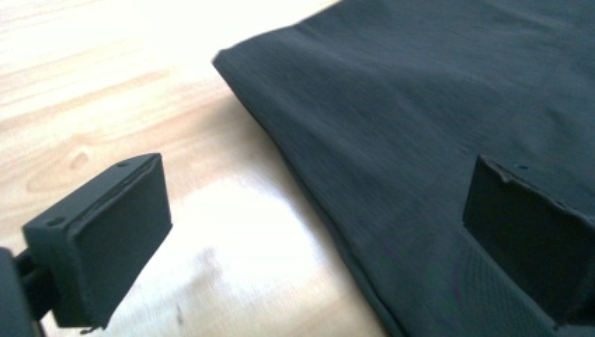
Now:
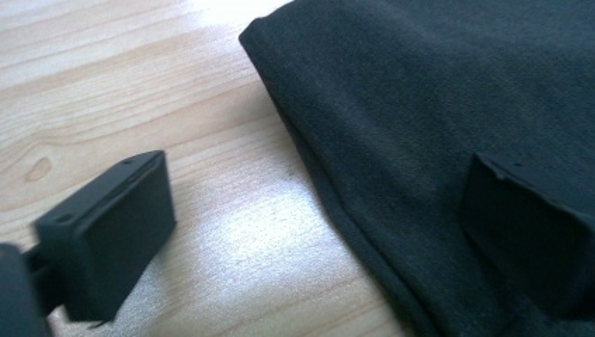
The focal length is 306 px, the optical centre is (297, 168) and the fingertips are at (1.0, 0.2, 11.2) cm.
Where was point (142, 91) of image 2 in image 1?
[146, 105]
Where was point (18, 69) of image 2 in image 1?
[55, 92]
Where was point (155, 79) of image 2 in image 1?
[155, 96]
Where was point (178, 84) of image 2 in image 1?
[172, 100]
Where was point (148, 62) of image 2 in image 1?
[149, 85]
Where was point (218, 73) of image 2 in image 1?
[199, 92]
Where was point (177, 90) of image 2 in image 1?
[171, 104]
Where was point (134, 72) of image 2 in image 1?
[139, 92]
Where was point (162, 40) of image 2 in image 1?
[157, 69]
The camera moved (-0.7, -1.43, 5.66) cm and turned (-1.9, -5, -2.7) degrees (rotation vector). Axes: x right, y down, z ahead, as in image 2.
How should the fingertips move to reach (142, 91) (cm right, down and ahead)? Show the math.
Same point in image 1: (146, 105)
Lens distortion: small
Corrected for the turn = (146, 105) rotated by (1.9, 5, 2.7) degrees = (180, 91)
Disparity in x = 180 - 142 = 38 px
Pixels from centre = 180 - 297 = -117 px
Depth = (focal length * move right - pixels from centre * move ahead) / disparity = (306 * (-0.7) - (-117) * 5.66) / 38 = (-214.2 - (-662.22)) / 38 = 448.02 / 38 = 11.8 cm
Right of the camera = (x - centre x) * depth / focal length = (142 - 297) * 11.8 / 306 = -6.0 cm
Down from the camera = (y - centre y) * depth / focal length = (91 - 168) * 11.8 / 306 = -3.0 cm
From the fingertips = (right, down, depth) - fingertips = (-6.0, -3.0, 11.8) - (1.0, 0.2, 11.2) = (-7.0, -3.2, 0.6) cm
Would closing now pinch that exact spot? no
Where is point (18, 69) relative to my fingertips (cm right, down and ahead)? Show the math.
Same point in image 1: (55, 92)
Lens distortion: small
Corrected for the turn = (55, 92) rotated by (1.9, 5, 2.7) degrees = (98, 76)
Disparity in x = 98 - 18 = 80 px
Pixels from centre = 98 - 297 = -199 px
Depth = (focal length * move right - pixels from centre * move ahead) / disparity = (306 * (-0.7) - (-199) * 5.66) / 80 = (-214.2 - (-1126.34)) / 80 = 912.14 / 80 = 11.4 cm
Right of the camera = (x - centre x) * depth / focal length = (18 - 297) * 11.4 / 306 = -10.4 cm
Down from the camera = (y - centre y) * depth / focal length = (69 - 168) * 11.4 / 306 = -3.7 cm
From the fingertips = (right, down, depth) - fingertips = (-10.4, -3.7, 11.4) - (1.0, 0.2, 11.2) = (-11.4, -3.9, 0.2) cm
Would closing now pinch that exact spot? no
